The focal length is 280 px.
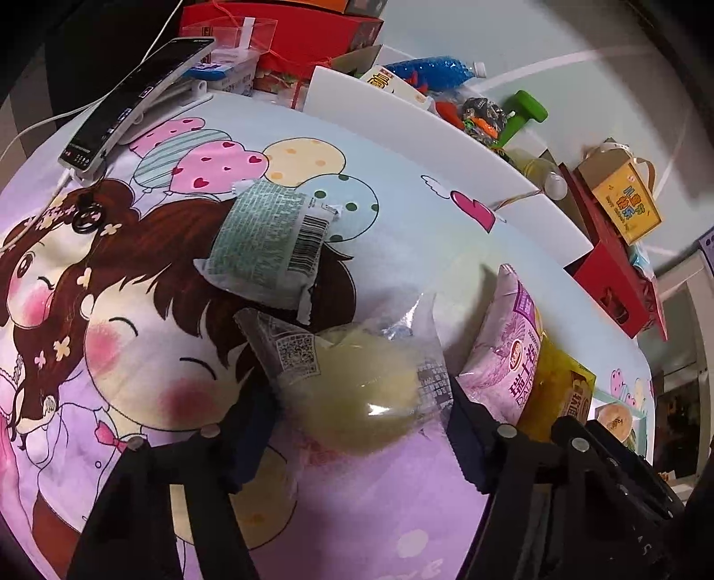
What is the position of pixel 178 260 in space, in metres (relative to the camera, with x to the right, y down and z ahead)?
(-0.093, -0.024, 0.120)

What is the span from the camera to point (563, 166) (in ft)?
1.311

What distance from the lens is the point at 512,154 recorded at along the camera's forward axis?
1.444ft

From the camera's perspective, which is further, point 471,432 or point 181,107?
point 181,107

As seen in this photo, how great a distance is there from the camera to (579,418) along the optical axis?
0.120m

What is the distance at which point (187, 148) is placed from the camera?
0.489 feet

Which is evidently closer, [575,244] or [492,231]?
[492,231]

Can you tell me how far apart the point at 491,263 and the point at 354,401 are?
0.573ft

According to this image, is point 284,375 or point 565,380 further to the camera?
point 565,380

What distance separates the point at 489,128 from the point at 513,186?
0.211 meters

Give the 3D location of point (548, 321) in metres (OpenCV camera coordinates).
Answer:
(0.182, 0.014, 0.213)

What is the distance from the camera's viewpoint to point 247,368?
0.115 metres

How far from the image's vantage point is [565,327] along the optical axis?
8.83 inches

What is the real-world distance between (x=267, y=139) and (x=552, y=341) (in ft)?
0.981

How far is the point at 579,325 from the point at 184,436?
0.370 m

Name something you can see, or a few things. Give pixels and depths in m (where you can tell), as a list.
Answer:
- stand [165,109]: 0.153 m
- grey-green packet [267,246]: 0.119 m
- clear wrapper [357,388]
- cartoon-print cloth [133,357]: 0.094 m

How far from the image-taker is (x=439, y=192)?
21.8 cm

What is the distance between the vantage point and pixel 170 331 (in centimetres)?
10.6
